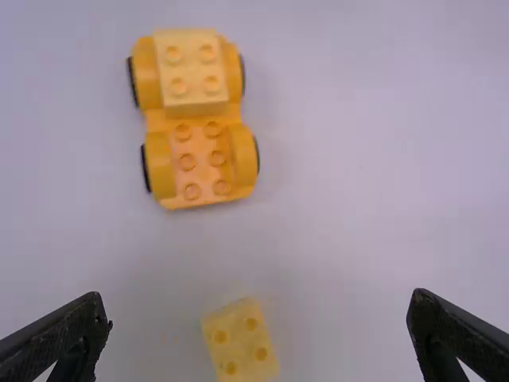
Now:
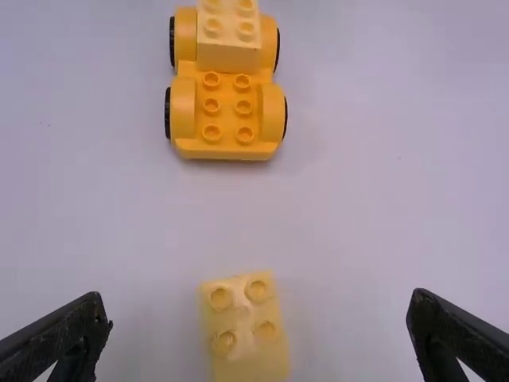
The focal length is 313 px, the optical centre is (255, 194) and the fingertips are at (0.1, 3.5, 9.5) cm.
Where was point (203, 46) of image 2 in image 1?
[172, 107]
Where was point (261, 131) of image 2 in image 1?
[236, 178]
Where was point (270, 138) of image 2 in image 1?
[245, 183]
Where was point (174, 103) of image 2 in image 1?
[151, 163]
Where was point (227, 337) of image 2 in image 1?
[231, 364]
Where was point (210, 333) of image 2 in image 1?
[218, 362]
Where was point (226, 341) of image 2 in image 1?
[230, 367]
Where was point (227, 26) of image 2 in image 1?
[192, 82]
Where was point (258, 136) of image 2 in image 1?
[234, 184]
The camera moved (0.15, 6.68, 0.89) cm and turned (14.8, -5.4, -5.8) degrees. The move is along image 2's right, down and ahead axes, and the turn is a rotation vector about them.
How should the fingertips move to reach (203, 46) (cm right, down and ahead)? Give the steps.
Same point in image 1: (172, 107)
Lens distortion: small
Corrected for the turn = (172, 107) rotated by (-14.8, 5.4, 5.8) degrees = (210, 185)
Disparity in y = 185 - 46 = 139 px
Pixels from centre = 185 - 194 = -9 px
Depth = (focal length * move down - pixels from centre * move ahead) / disparity = (313 * 6.68 - (-9) * 0.89) / 139 = (2090.84 - (-8.01)) / 139 = 2098.85 / 139 = 15.1 cm
Right of the camera = (x - centre x) * depth / focal length = (203 - 255) * 15.1 / 313 = -2.5 cm
Down from the camera = (y - centre y) * depth / focal length = (46 - 194) * 15.1 / 313 = -7.1 cm
From the fingertips = (right, down, depth) - fingertips = (-2.5, -7.1, 15.1) - (0.1, 3.5, 9.5) = (-2.6, -10.6, 5.6) cm
Between the fingers? no
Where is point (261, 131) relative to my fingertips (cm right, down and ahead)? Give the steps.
Same point in image 1: (236, 178)
Lens distortion: small
Corrected for the turn = (236, 178) rotated by (-14.8, 5.4, 5.8) degrees = (263, 259)
Disparity in y = 259 - 131 = 128 px
Pixels from centre = 259 - 194 = 65 px
Depth = (focal length * move down - pixels from centre * move ahead) / disparity = (313 * 6.68 - 65 * 0.89) / 128 = (2090.84 - 57.85) / 128 = 2032.99 / 128 = 15.9 cm
Right of the camera = (x - centre x) * depth / focal length = (261 - 255) * 15.9 / 313 = 0.3 cm
Down from the camera = (y - centre y) * depth / focal length = (131 - 194) * 15.9 / 313 = -3.2 cm
From the fingertips = (right, down, depth) - fingertips = (0.3, -3.2, 15.9) - (0.1, 3.5, 9.5) = (0.2, -6.7, 6.4) cm
Between the fingers? no
